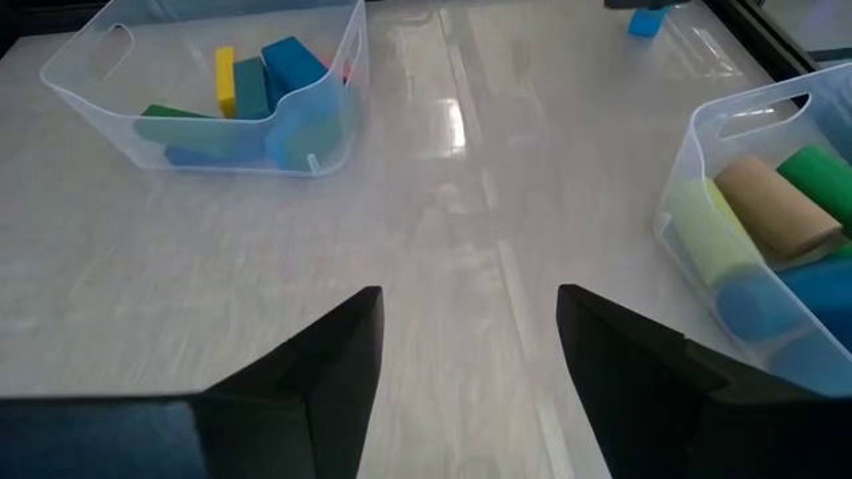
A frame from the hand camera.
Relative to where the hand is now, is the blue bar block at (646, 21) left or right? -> right
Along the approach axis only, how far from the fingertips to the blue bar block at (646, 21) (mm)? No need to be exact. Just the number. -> 354
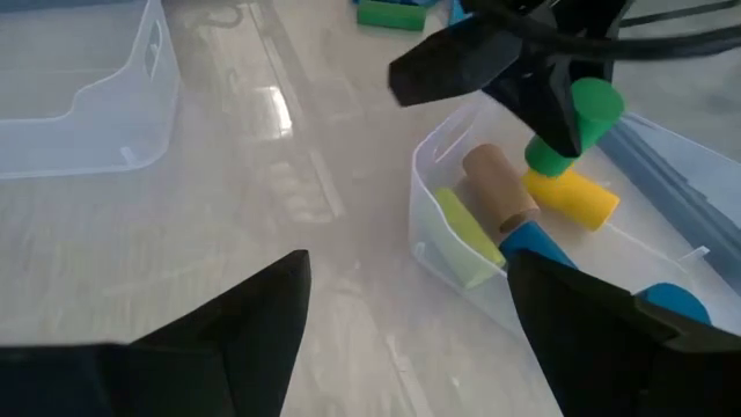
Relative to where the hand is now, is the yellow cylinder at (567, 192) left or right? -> right
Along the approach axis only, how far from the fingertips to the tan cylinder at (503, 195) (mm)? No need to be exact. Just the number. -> 149
